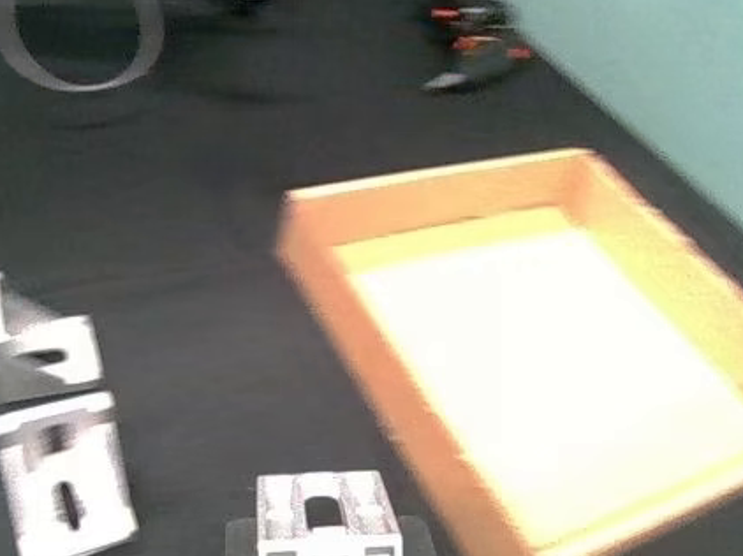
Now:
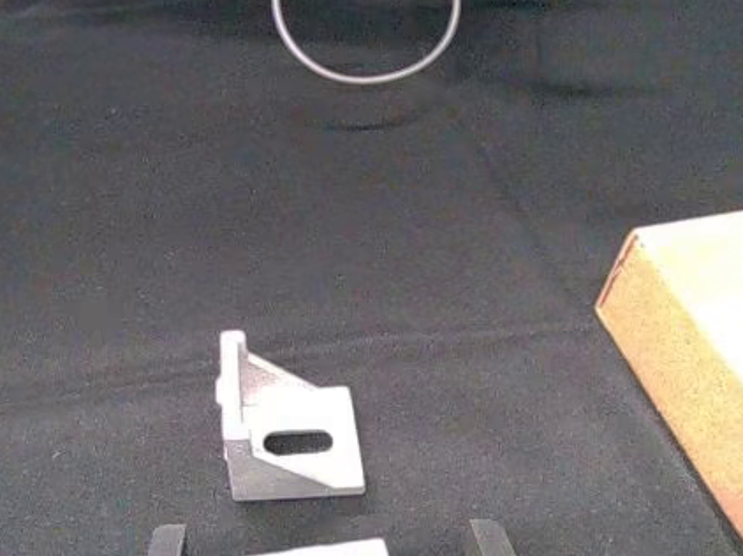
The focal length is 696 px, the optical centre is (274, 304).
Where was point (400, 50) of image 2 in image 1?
[116, 63]
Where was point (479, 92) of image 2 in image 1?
[182, 98]
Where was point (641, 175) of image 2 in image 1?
[301, 159]
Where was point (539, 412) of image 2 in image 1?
[229, 324]
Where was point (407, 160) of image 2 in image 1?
[126, 152]
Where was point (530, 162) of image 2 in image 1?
[221, 151]
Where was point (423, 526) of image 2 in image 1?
[148, 407]
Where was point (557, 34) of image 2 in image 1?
[241, 54]
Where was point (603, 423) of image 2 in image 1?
[272, 327]
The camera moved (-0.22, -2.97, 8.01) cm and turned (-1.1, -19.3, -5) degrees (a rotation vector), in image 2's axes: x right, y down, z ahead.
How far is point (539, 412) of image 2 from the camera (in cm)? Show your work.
Match in image 1: (229, 324)
Lens distortion: small
Corrected for the turn = (229, 324) rotated by (1.1, 19.3, 5) degrees = (467, 317)
Parallax in y = 317 - 412 = -95 px
Pixels from centre = 317 - 304 = 13 px
Depth = (focal length · move down - pixels from centre · move ahead) / parallax = (696 · (-2.97) - 13 · 8.01) / (-95) = (-2067.12 - 104.13) / (-95) = -2171.25 / (-95) = 22.9 cm
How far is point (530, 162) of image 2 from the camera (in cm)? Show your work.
Match in image 1: (221, 151)
Lens distortion: small
Corrected for the turn = (221, 151) rotated by (1.1, 19.3, 5) degrees = (475, 138)
Parallax in x = 475 - 530 = -55 px
Pixels from centre = 475 - 274 = 201 px
Depth = (focal length · move right - pixels from centre · move ahead) / parallax = (696 · (-0.22) - 201 · 8.01) / (-55) = (-153.12 - 1610.01) / (-55) = -1763.13 / (-55) = 32.1 cm
